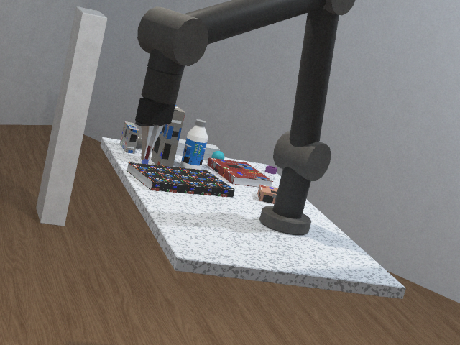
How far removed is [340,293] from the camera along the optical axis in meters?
4.886

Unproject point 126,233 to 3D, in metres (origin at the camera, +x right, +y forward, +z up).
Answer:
(-0.518, 5.003, -0.307)

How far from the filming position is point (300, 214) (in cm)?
251.7

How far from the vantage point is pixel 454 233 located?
17.052 feet

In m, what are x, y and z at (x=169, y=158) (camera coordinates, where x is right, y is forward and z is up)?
(-0.172, 2.838, 0.040)

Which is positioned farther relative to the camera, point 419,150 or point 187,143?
point 419,150

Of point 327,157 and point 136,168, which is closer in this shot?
point 327,157

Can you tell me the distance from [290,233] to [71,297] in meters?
1.769

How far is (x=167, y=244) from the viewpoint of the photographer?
219.8 cm

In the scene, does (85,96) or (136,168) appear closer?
(136,168)

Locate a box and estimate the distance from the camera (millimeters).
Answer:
(129, 137), 2918 millimeters

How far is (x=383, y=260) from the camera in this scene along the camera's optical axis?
17.937ft

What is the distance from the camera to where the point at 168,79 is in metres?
2.021

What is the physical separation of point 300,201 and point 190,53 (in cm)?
63.1

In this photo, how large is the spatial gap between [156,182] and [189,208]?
0.133m

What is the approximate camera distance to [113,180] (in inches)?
233.43

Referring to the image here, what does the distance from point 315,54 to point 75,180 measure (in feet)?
11.660

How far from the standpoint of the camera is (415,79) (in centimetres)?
531.1
